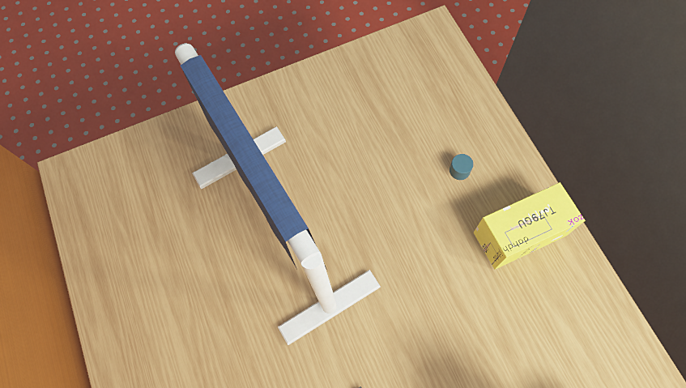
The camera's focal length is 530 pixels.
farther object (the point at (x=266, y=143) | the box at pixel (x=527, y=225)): the point at (x=266, y=143)
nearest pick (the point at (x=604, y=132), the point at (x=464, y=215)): the point at (x=464, y=215)
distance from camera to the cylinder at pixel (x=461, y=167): 84.2 cm
